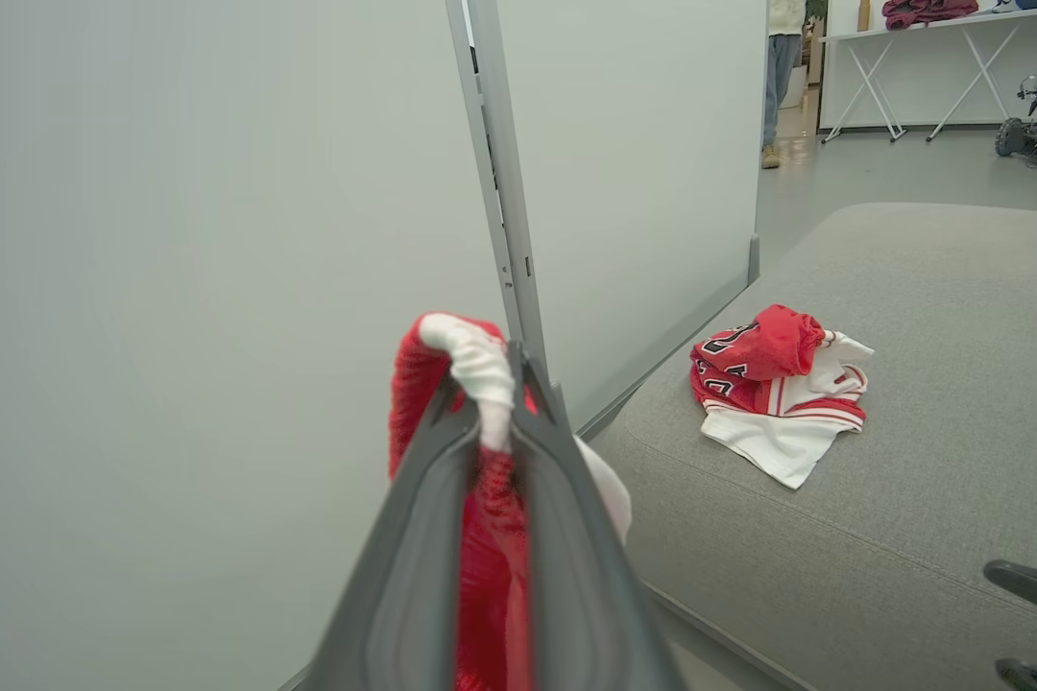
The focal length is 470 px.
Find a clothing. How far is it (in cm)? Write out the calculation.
Position in the image: (780, 385)
Edge pixels: (737, 452), (818, 323)
Apparent size = √((818 − 737)² + (452 − 323)²) = 152 px
Real size ≈ 17.3 cm
Depth = focal length × real size / apparent size = 470 × 17.3 / 152 = 53.5 cm
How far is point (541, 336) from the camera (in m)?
0.874
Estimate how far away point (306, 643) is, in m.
0.659
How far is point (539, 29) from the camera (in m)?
0.704
